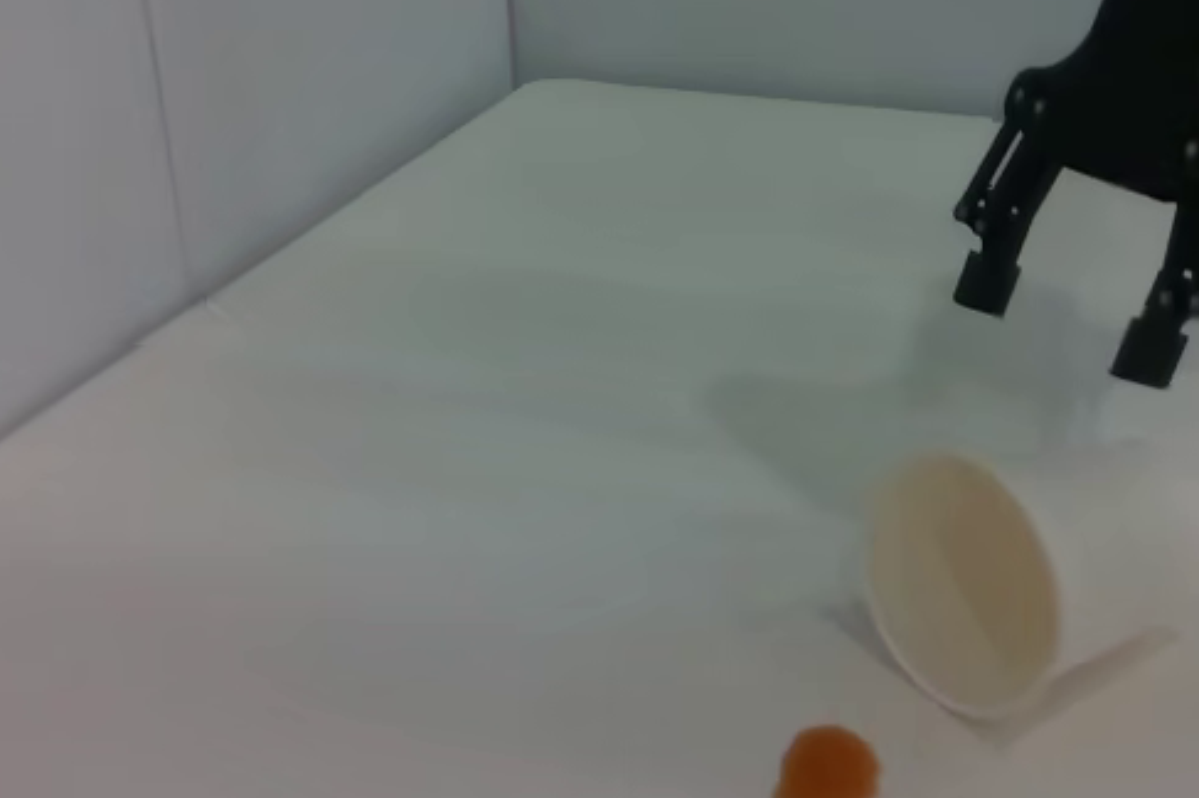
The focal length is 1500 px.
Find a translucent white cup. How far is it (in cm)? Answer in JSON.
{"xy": [1008, 575], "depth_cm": 40.8}
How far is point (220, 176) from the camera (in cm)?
66.7
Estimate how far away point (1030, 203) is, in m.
0.469
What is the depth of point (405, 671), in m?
0.426
